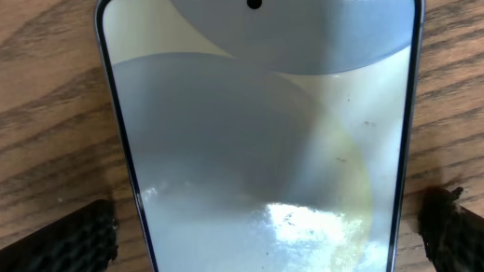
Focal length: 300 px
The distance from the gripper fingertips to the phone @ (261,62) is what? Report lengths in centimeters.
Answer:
5.0 centimeters
